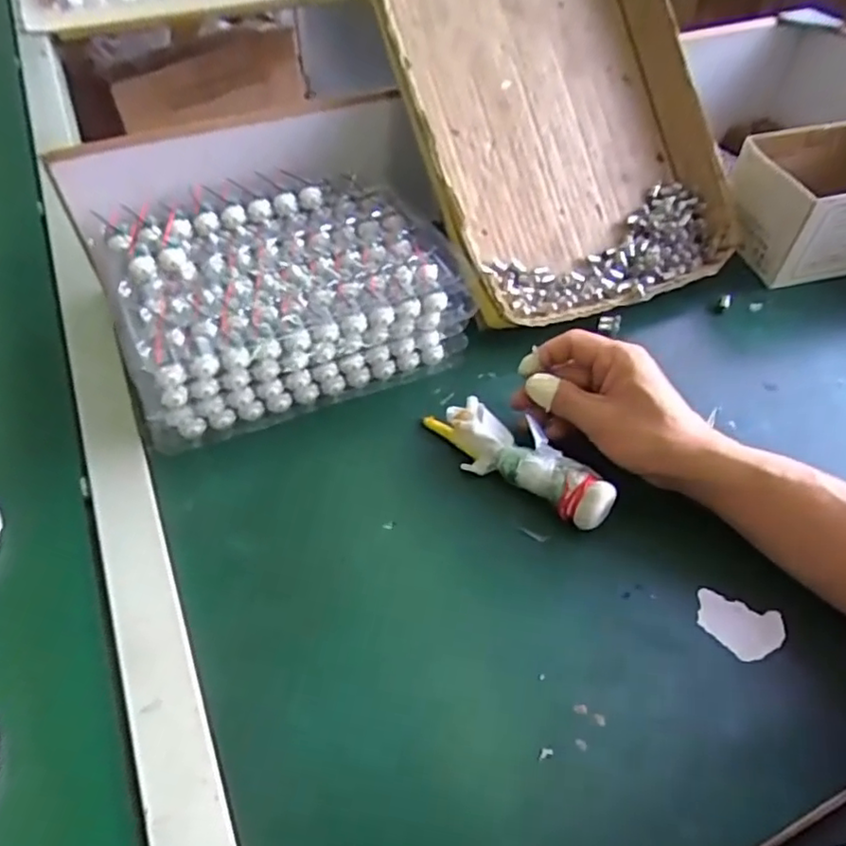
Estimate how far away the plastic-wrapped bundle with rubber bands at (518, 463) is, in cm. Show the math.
Edge pixels: (427, 416), (602, 523)
Real span ~ 14.9 cm
Apparent span = sqrt((602 - 427)**2 + (523 - 416)**2) = 205 px
Focal length ~ 620 px
Depth = focal length * real span / apparent span = 620 * 14.9 / 205 = 45.1 cm
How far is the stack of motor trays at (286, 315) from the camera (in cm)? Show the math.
Edge pixels: (119, 341), (444, 243)
Real span ~ 28.0 cm
Apparent span = sqrt((444 - 119)**2 + (341 - 243)**2) = 339 px
Depth = focal length * real span / apparent span = 620 * 28.0 / 339 = 51.2 cm
